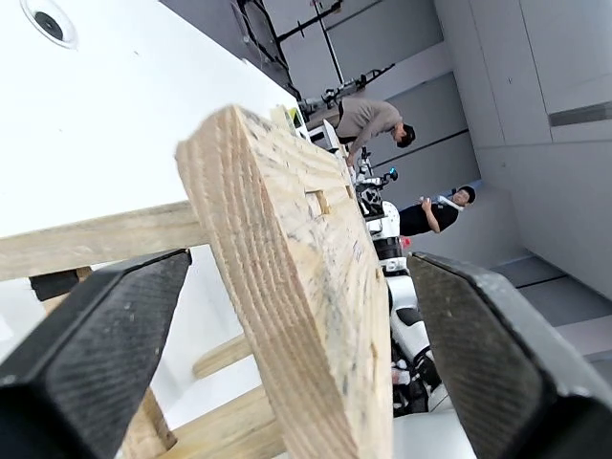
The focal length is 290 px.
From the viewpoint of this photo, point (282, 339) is 3.0 in away.
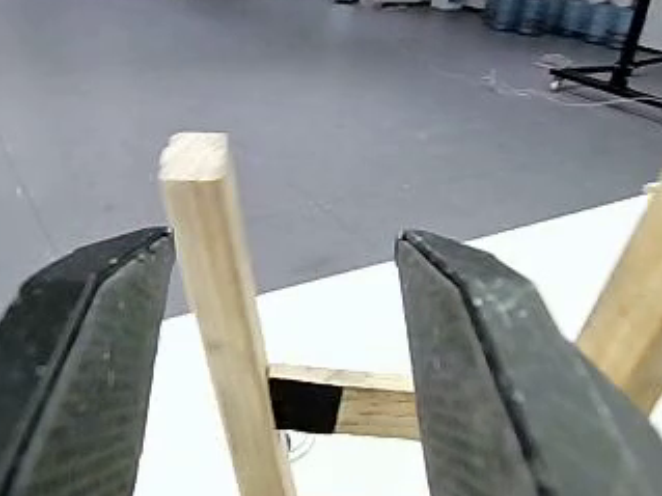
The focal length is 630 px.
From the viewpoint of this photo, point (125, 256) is 3.1 in away.
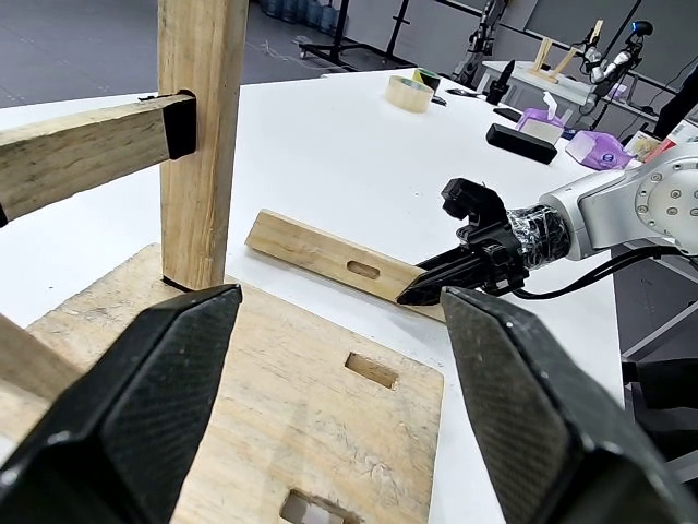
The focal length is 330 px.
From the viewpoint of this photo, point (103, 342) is 7.2 in away.
